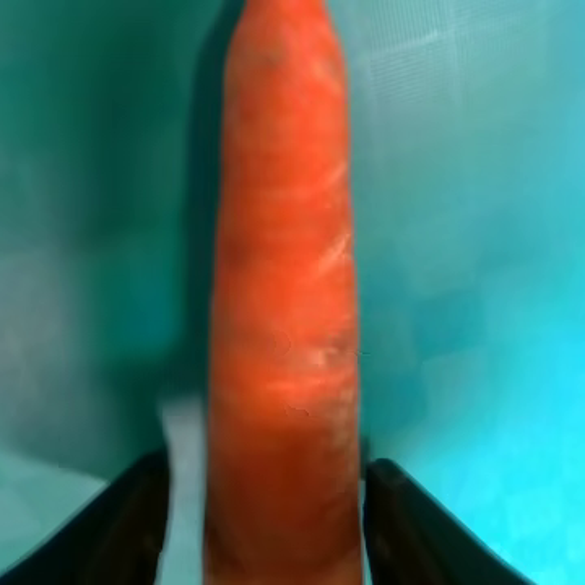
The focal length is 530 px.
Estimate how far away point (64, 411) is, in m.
0.090
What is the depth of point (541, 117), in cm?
8.0
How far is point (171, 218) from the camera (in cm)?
7.9
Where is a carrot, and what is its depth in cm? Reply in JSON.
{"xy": [283, 514], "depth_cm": 7.5}
